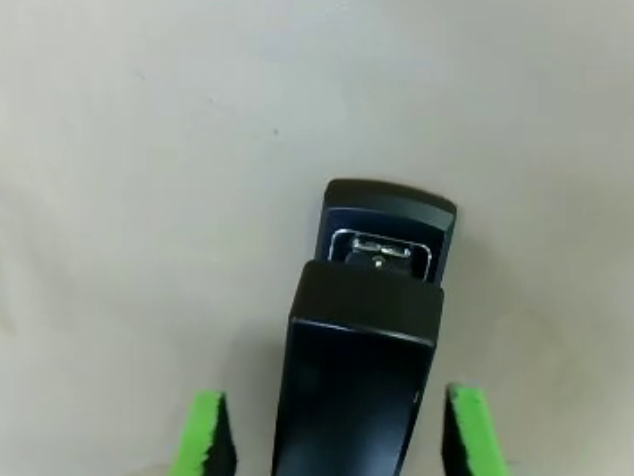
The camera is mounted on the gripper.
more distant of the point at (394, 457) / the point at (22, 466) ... The point at (22, 466)
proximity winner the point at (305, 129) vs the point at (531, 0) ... The point at (531, 0)
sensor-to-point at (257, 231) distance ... 18.5 centimetres
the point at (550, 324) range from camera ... 16.7 centimetres
